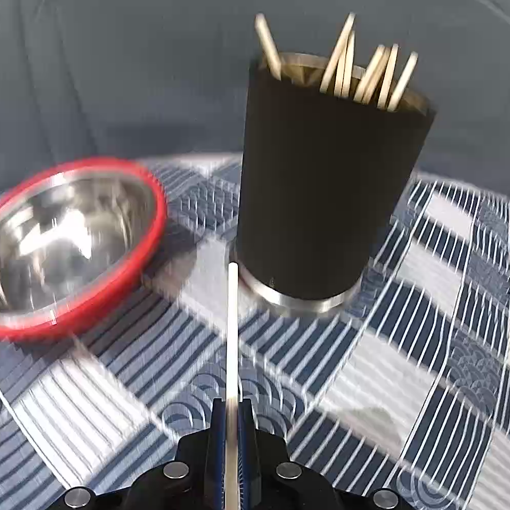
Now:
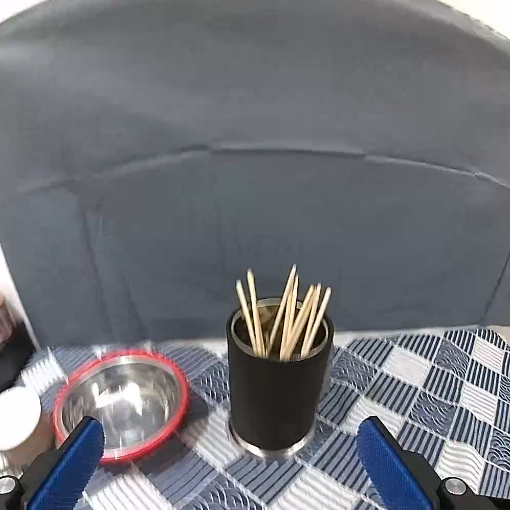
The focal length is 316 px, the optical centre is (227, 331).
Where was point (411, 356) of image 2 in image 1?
[451, 208]
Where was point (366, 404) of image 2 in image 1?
[416, 251]
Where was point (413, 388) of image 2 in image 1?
[462, 245]
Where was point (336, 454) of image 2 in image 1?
[396, 313]
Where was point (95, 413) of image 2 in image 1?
[18, 264]
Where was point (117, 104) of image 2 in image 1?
out of view
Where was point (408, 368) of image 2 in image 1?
[451, 220]
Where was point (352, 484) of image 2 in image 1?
[423, 360]
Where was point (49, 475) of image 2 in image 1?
on the gripper
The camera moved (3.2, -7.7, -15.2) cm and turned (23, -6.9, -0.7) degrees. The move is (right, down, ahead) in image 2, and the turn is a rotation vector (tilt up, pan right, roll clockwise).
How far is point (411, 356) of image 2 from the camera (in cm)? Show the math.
In image 1: (451, 208)
Lens distortion: too large to triangulate
Estimated depth ≈ 48.9 cm
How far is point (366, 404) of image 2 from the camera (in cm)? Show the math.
In image 1: (416, 251)
Lens distortion: too large to triangulate
Estimated depth ≈ 41.9 cm
